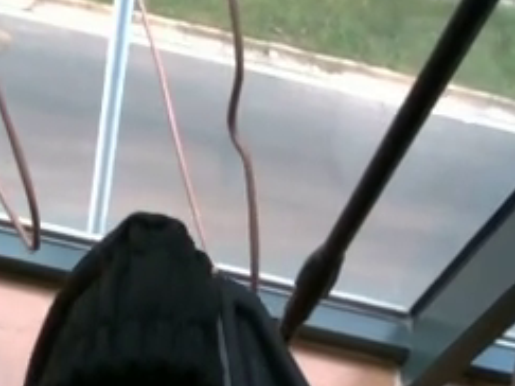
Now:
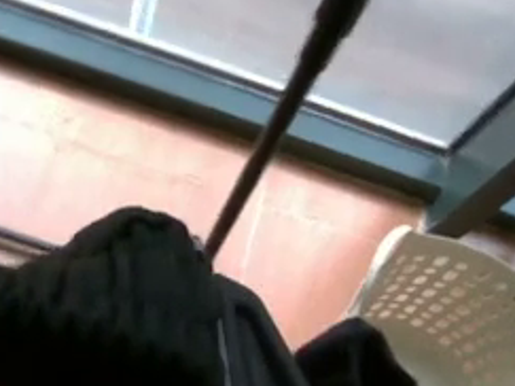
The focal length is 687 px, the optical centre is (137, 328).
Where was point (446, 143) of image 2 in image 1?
[406, 307]
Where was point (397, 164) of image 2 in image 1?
[362, 330]
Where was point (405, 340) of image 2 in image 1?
out of view
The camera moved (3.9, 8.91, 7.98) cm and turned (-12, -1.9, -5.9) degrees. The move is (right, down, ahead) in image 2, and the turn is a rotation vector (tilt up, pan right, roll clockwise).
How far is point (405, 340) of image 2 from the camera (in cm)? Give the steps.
Match in image 1: out of view, so can't triangulate
Depth ≈ 131.5 cm
